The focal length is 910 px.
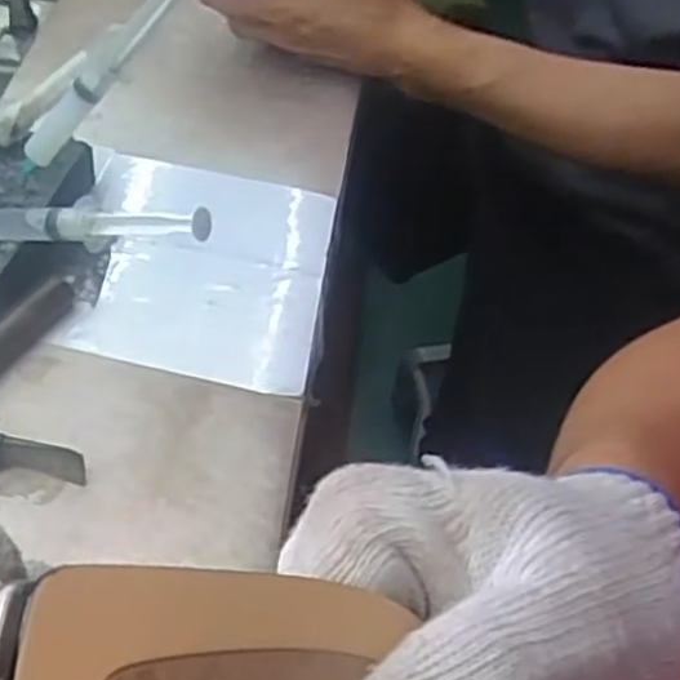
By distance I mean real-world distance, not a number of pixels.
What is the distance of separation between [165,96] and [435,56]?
0.188 meters

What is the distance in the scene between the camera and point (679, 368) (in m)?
0.392

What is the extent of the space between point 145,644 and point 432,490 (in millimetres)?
97

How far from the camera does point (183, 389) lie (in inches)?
18.58

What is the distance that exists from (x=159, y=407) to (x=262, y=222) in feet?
0.523

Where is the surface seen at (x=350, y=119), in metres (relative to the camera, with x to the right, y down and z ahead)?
(0.006, -0.156, 0.667)

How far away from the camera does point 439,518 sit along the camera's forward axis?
210 millimetres

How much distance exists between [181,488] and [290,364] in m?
0.101

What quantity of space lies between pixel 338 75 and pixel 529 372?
32.6 cm

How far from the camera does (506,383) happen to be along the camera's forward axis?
33.73 inches

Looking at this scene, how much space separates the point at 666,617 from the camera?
0.669 ft

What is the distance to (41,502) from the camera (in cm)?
41.5

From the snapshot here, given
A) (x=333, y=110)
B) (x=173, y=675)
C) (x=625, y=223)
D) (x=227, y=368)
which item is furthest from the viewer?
(x=625, y=223)

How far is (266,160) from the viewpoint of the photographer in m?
0.623

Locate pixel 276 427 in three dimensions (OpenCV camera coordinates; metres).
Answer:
(-0.033, 0.045, 0.464)

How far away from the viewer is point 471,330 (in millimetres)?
840

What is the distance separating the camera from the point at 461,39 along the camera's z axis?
25.39 inches

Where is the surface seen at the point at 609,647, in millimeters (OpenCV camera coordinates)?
(54, 62, 186)

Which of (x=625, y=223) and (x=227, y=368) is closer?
(x=227, y=368)

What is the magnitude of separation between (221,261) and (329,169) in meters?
0.124

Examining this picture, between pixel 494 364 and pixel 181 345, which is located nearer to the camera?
pixel 181 345

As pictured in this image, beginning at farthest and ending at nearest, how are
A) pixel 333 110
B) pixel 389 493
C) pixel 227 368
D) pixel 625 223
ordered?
1. pixel 625 223
2. pixel 333 110
3. pixel 227 368
4. pixel 389 493

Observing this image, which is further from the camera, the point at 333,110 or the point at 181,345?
the point at 333,110
